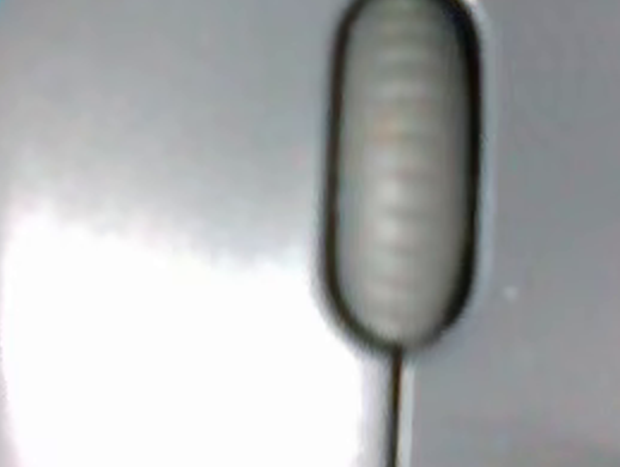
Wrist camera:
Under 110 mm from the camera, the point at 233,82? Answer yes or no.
yes
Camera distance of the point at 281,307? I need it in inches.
3.6 in
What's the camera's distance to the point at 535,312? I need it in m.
0.090 m
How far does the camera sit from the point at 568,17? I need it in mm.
90 mm
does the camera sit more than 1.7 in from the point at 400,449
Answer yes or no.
yes
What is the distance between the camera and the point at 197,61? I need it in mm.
90 mm
